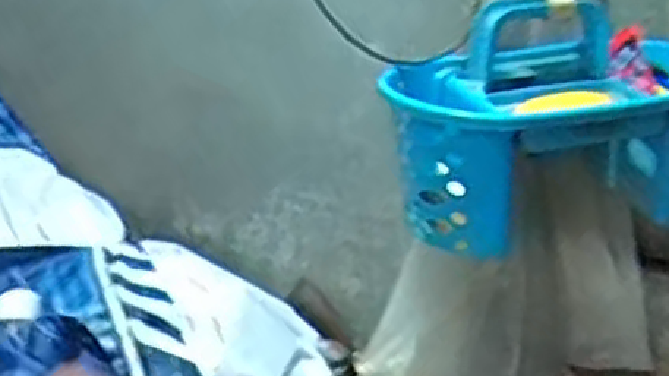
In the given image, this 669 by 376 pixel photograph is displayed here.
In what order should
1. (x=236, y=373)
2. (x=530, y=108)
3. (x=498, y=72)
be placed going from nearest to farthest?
(x=530, y=108) < (x=498, y=72) < (x=236, y=373)

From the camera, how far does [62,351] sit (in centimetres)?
65.2

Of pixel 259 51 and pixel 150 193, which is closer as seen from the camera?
pixel 259 51

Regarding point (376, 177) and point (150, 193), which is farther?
point (150, 193)

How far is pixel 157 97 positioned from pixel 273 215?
0.17 m

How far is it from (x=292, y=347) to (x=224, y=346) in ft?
0.21

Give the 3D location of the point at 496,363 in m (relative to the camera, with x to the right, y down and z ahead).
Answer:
(0.131, 0.142, 0.809)

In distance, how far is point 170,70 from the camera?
101.5 centimetres

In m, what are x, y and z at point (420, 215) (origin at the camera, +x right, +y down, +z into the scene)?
(0.060, 0.019, 0.696)

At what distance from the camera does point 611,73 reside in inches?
28.62

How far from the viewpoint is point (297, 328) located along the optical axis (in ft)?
3.10

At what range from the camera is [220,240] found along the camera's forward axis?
1036mm

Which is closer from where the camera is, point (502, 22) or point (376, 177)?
point (502, 22)

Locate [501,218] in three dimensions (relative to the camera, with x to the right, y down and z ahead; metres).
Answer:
(0.109, 0.020, 0.657)

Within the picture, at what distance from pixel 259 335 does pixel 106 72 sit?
1.100ft

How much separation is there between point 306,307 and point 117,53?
0.32 m

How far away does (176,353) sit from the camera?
878 mm

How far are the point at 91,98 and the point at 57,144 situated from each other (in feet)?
0.23

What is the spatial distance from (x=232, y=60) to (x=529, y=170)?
320mm

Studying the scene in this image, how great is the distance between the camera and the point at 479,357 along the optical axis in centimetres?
81.0

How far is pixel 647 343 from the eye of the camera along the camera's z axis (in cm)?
81.8

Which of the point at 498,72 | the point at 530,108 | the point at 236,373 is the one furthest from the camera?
the point at 236,373

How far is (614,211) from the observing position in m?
0.77
